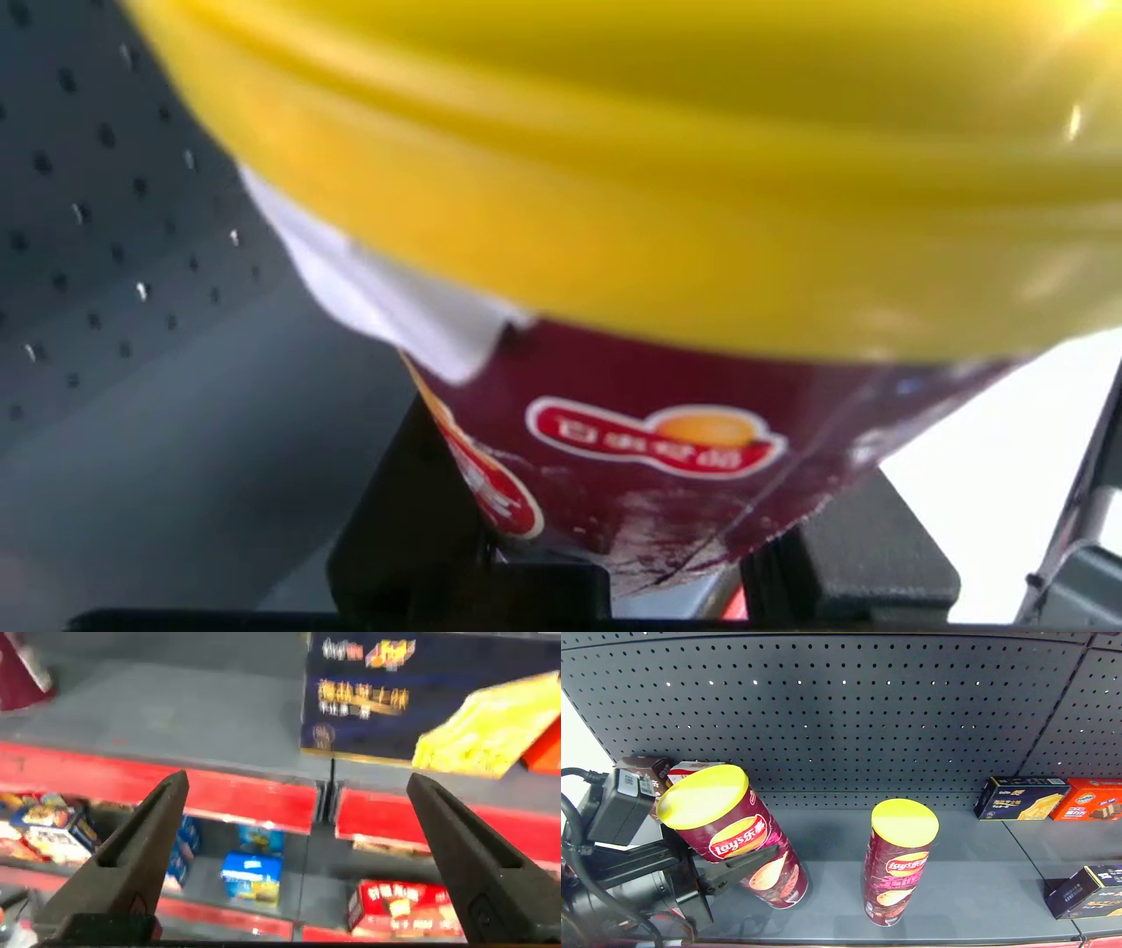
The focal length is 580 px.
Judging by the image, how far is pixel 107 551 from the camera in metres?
0.240
